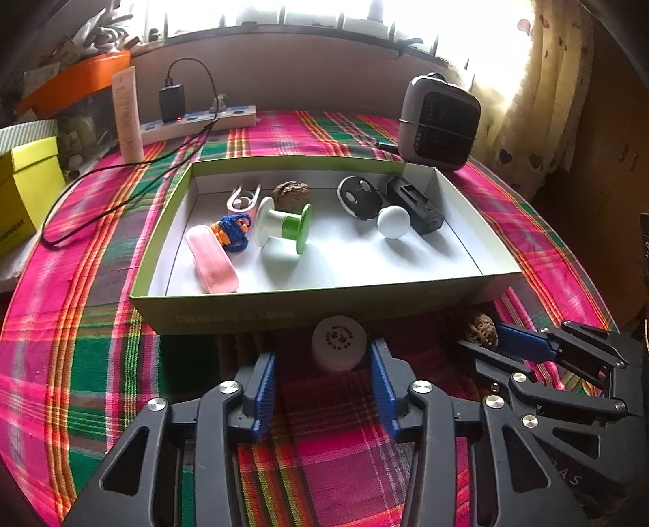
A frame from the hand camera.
[request] In the horizontal range covered by the black disc located at (357, 195) and the power strip located at (199, 122), is the power strip located at (199, 122) at the right or left end?
[reply] left
[request] Would nudging the camera rightward bring the pink case located at (211, 260) closer to the middle of the view?
[reply] no
[request] If the wrist rolled 180 degrees so the camera is upside down, would the power strip located at (199, 122) show up to the right or left of the heater located at (438, 122)?
[reply] right
[request] From the camera's view, which side of the white ball located at (394, 221) should I push, left or right, to slide it toward the green-and-white spool located at (284, 227)?
[reply] right
[request] Is more or less of the pink case located at (211, 260) found on the photo's left half than on its right half?
[reply] more
[request] For the heater located at (438, 122) to be deleted by the crop, which half of the frame should be trimmed off, right or left?
[reply] right
